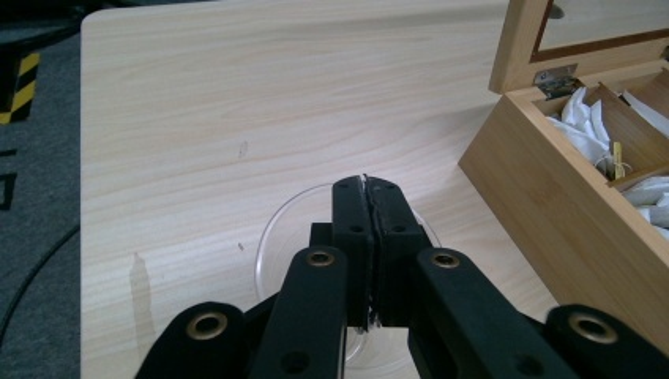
<question>Please compute the straight-line distance between the spot at pixel (554, 338) and the spot at pixel (76, 97). Report lengths in centimetres.</question>
<answer>roughly 143.5 cm</answer>
<question>How far off is the spot at pixel (104, 234) from whoever took this picture in centimetres?</question>
<answer>roughly 21.6 cm</answer>
<question>is the spot at pixel (218, 65) closer than 52 cm to the camera</question>
<answer>yep</answer>
<question>I want to know how far the spot at pixel (76, 97) is from the camera. Report lengths in centimetres.</question>
<answer>roughly 112.8 cm</answer>
<question>How much greater is the camera distance to the spot at pixel (366, 75) than to the spot at pixel (554, 338) in centimetres?</question>
<answer>roughly 28.0 cm</answer>
<question>Is the gap between the camera and the spot at pixel (335, 122) smaller than 63 cm?</question>
<answer>yep</answer>
<question>what's the real distance the spot at pixel (366, 75) to the spot at pixel (335, 122)
Report lengths in centimetres.</question>
<answer>roughly 7.6 cm</answer>
<question>Quick one: depth of the spot at pixel (188, 45) in centimetres?</question>
<answer>roughly 33.3 cm</answer>
